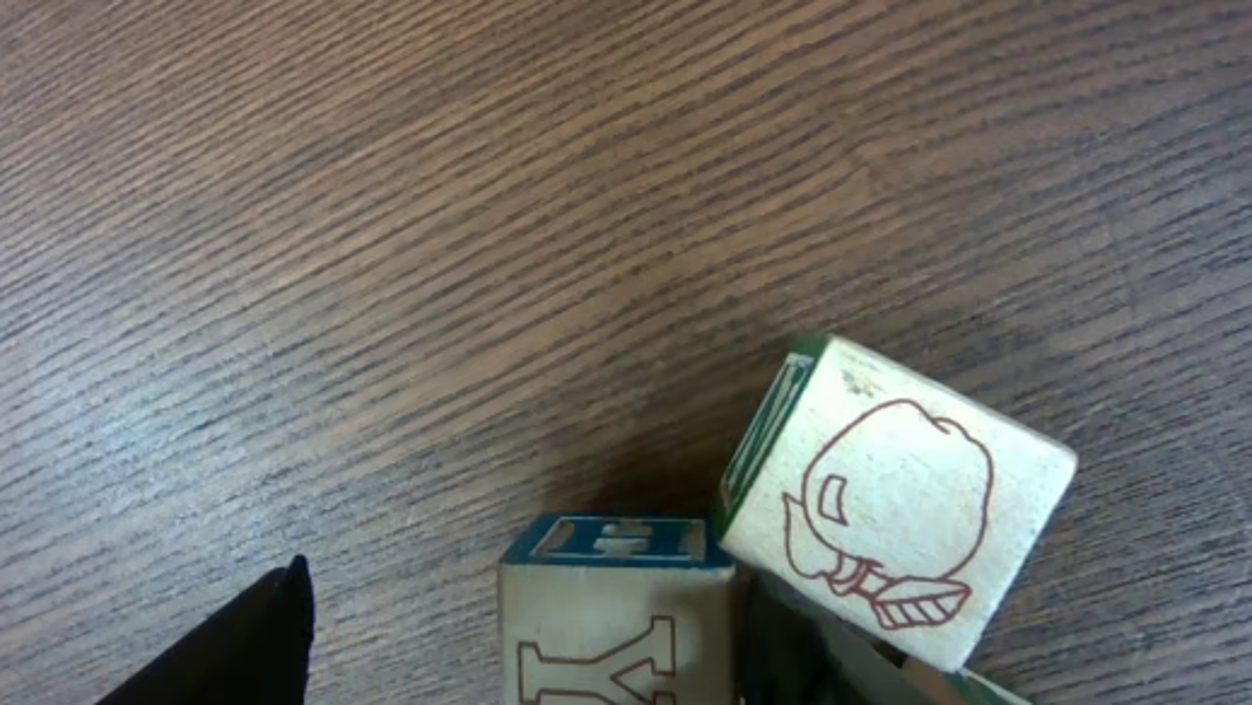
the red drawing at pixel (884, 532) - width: 2.0 cm
